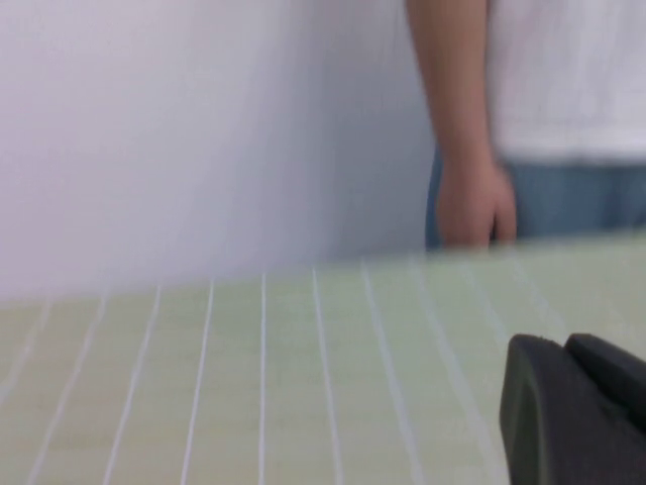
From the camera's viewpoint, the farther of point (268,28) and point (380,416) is point (268,28).
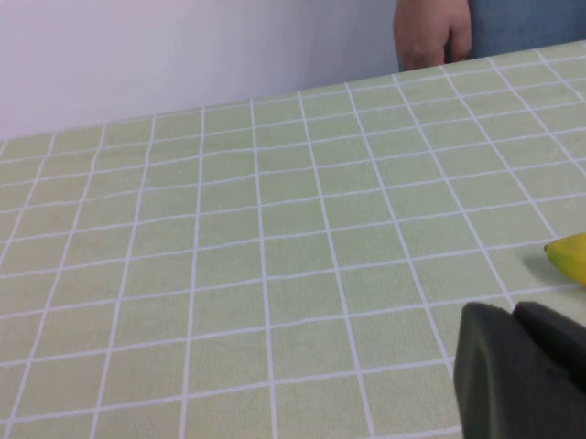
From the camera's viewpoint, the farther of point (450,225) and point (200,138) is point (200,138).
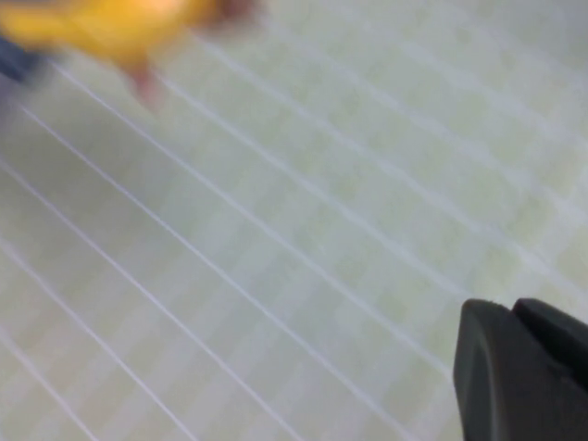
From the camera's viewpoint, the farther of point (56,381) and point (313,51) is point (313,51).
